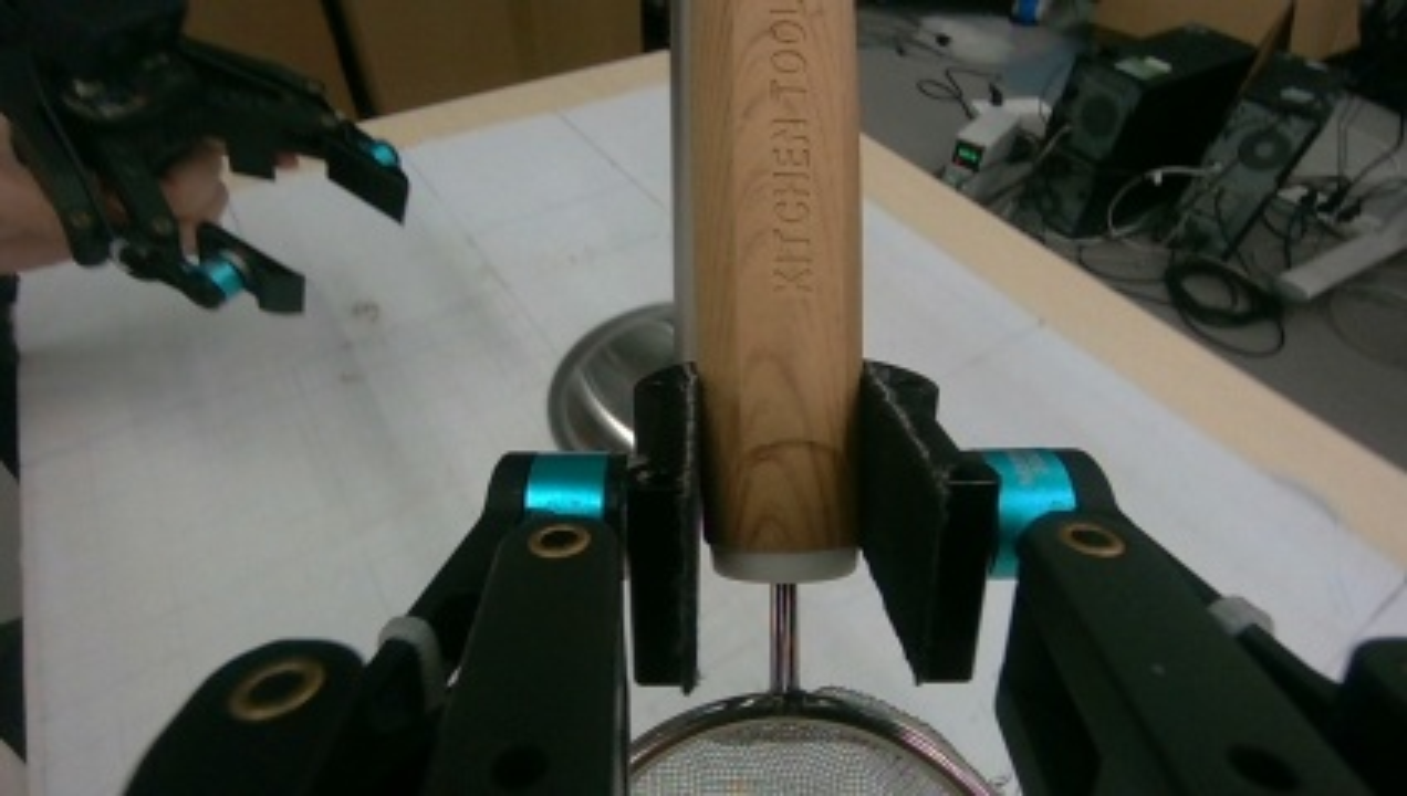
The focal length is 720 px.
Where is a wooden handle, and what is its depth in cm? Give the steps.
Location: (774, 94)
Endpoints: (695, 292), (857, 290)
Span in the image = √((857 − 695)² + (292 − 290)²) = 162 px
Real span ≈ 2.1 cm
Distance = focal length × real span / span in the image = 720 × 2.1 / 162 = 9.3 cm
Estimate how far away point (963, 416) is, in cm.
37.6
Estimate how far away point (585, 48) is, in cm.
201.9
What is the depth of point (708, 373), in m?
0.098
